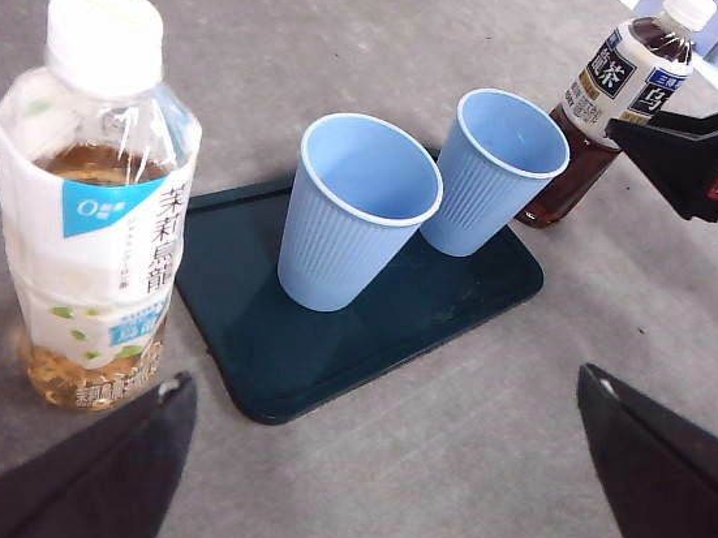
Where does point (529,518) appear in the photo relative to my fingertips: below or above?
below
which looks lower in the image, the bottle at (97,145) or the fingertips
the fingertips
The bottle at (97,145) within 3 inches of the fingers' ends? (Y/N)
N
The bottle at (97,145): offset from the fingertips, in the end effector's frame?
3.6 inches left, then 1.4 inches up, then 3.1 inches forward
